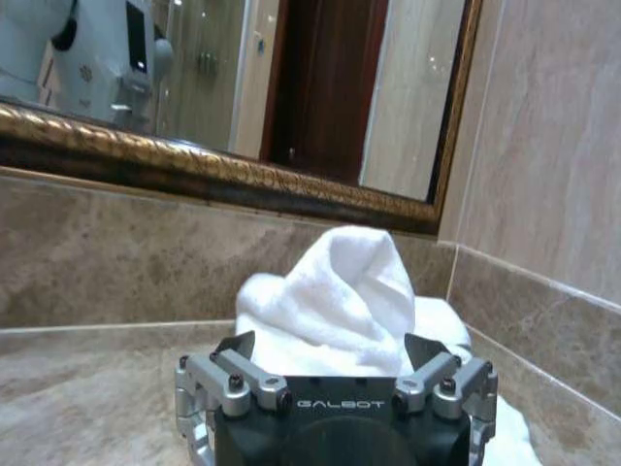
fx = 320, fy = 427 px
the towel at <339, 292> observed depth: 33.4 cm
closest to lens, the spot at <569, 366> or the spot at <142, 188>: The spot at <142, 188>
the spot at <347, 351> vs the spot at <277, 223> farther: The spot at <277, 223>
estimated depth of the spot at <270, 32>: 157.6 cm
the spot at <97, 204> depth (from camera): 33.1 cm
